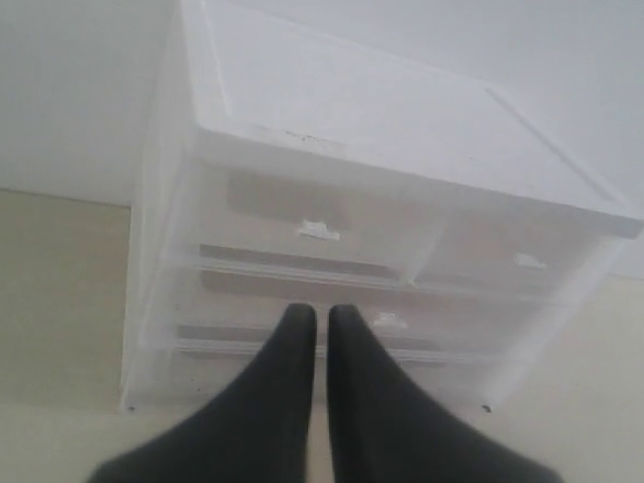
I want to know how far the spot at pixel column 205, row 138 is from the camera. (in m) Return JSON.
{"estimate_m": 0.286}
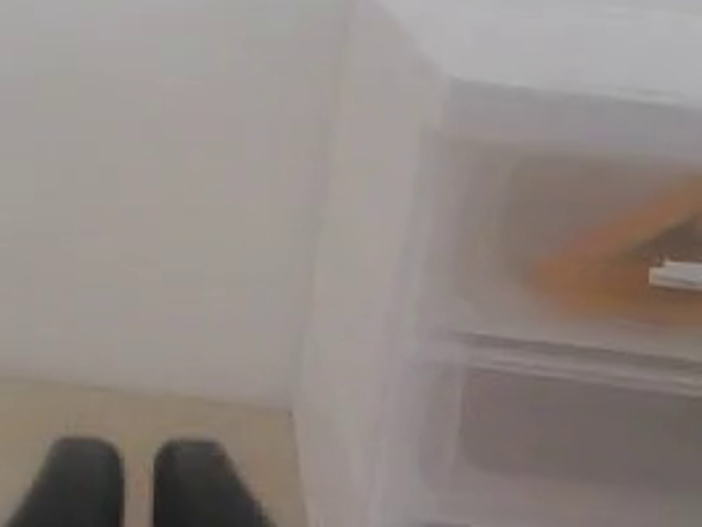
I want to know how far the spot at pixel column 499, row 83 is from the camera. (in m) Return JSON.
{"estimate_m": 0.424}
